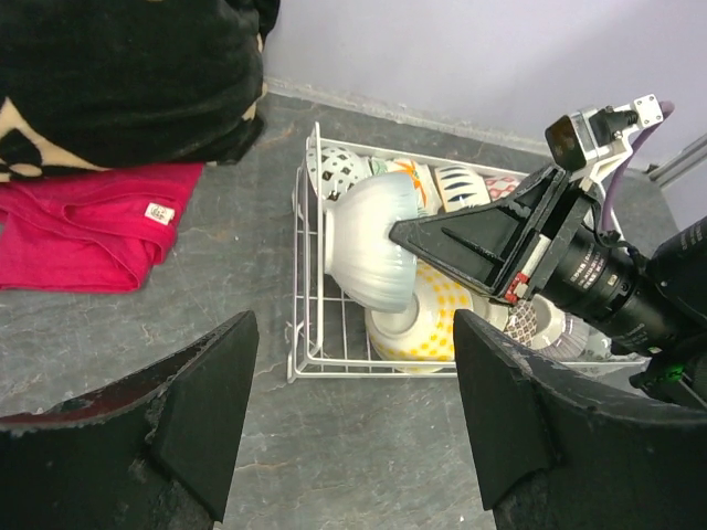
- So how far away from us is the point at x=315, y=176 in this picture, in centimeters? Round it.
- Roughly 44 centimeters.
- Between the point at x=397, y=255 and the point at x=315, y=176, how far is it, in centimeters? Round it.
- Roughly 17 centimeters.
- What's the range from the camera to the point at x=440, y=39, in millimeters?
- Roughly 599 millimeters.
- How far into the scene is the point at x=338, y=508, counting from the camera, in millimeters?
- Roughly 426 millimeters.
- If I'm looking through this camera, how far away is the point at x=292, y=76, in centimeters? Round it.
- Roughly 65 centimeters.
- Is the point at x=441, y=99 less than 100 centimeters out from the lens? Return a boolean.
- True
